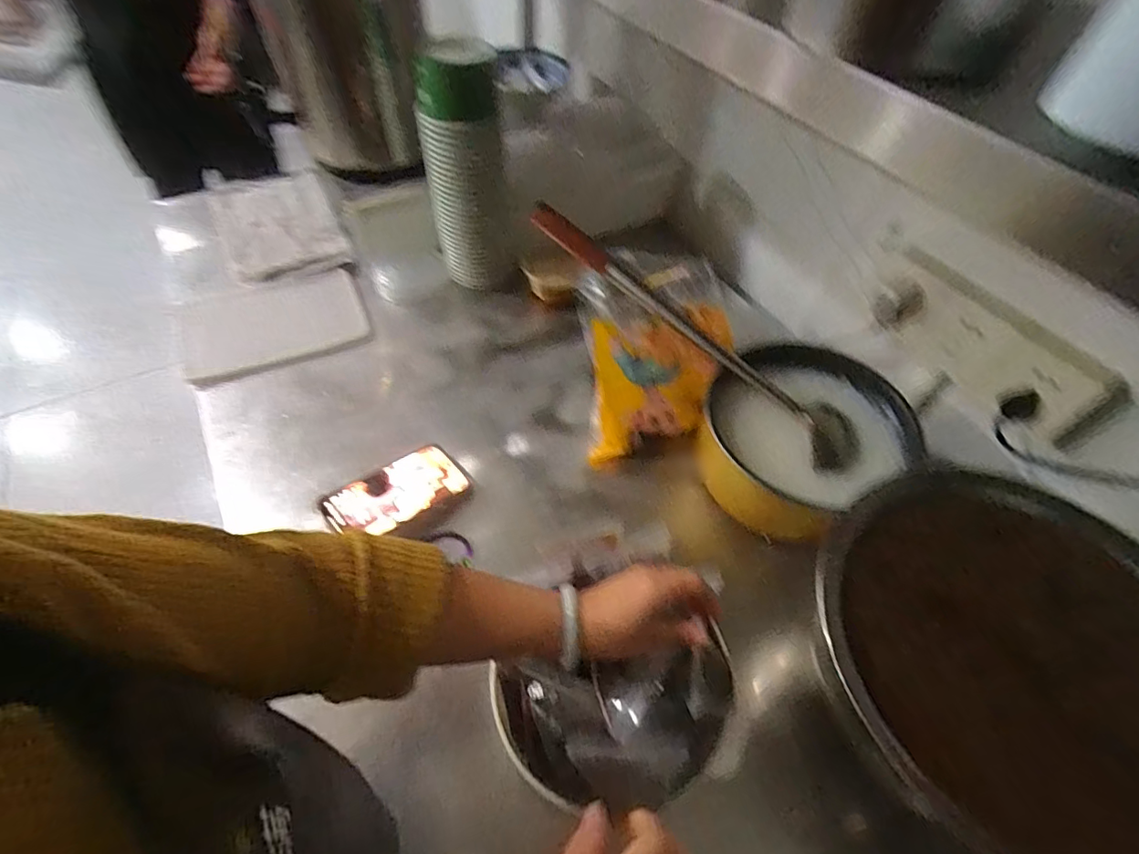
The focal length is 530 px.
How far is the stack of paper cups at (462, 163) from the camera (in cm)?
77.3
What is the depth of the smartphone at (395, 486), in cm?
60.5
